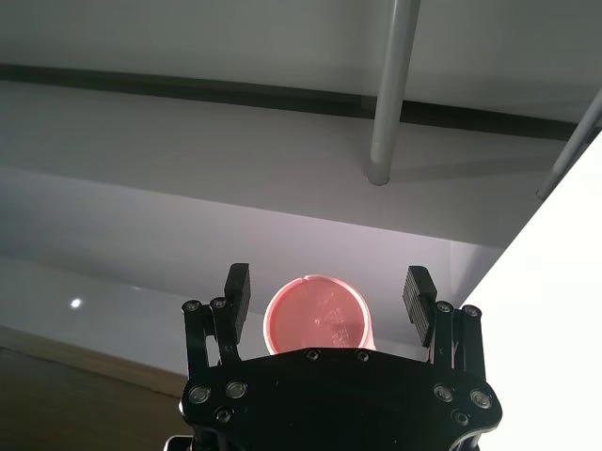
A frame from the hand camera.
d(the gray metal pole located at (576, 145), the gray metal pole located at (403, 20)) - 388 mm.
